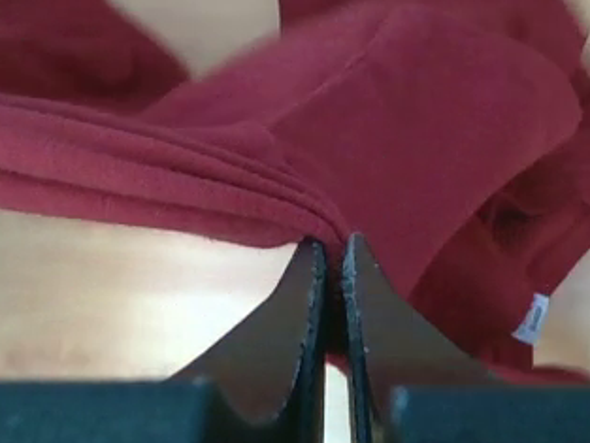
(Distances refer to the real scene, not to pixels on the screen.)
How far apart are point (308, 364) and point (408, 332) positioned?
0.015 m

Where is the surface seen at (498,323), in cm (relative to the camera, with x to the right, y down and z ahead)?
(10.4, 5.1, 37.0)

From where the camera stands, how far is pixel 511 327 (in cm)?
37.4

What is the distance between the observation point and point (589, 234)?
1.273 feet

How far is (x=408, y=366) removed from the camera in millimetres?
84

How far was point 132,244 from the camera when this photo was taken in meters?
0.499

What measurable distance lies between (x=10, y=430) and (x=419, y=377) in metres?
0.053

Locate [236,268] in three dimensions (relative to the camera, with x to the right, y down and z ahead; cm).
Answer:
(-3.6, 2.9, 47.5)

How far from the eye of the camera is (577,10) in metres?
0.408

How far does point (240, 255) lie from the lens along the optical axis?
1.557ft

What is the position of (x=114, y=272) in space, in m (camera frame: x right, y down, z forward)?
(-0.120, 0.033, 0.503)

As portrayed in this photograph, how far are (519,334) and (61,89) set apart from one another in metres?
0.291

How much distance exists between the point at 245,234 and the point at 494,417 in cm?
12.3

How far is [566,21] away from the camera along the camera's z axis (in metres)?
0.400

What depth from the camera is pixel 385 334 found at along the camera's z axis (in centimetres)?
9.4

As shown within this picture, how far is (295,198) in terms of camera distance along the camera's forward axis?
15.3cm

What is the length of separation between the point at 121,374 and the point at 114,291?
5.4 cm
